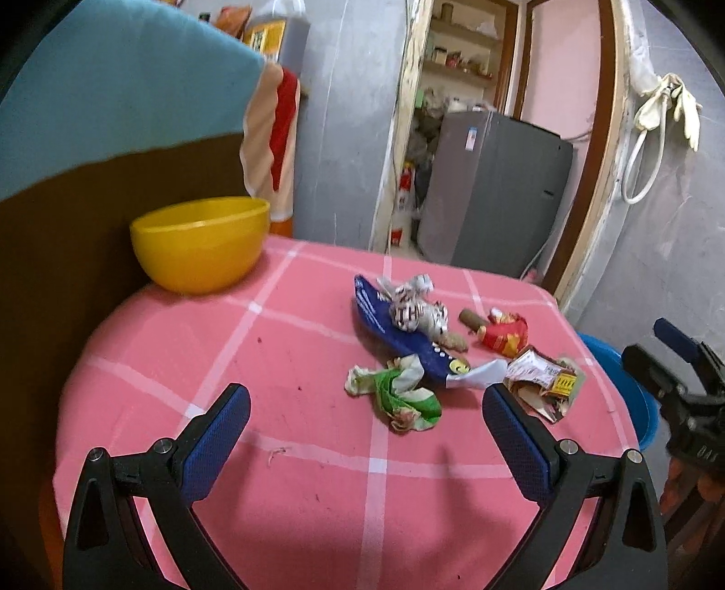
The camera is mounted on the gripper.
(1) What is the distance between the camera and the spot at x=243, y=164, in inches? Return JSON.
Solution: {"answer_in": 13.6}
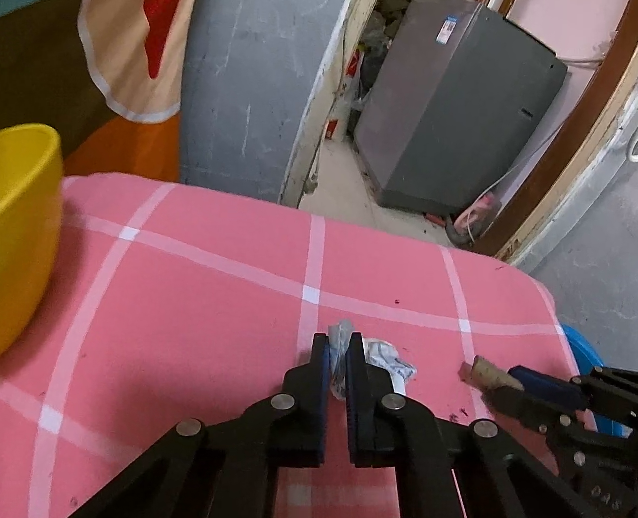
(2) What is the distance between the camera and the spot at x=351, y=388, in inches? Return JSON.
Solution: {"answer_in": 3.4}
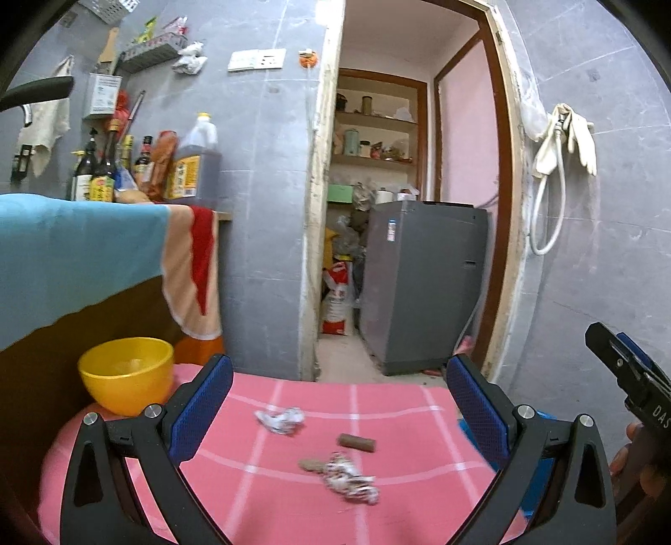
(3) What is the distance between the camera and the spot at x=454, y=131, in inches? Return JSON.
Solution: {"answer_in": 55.3}
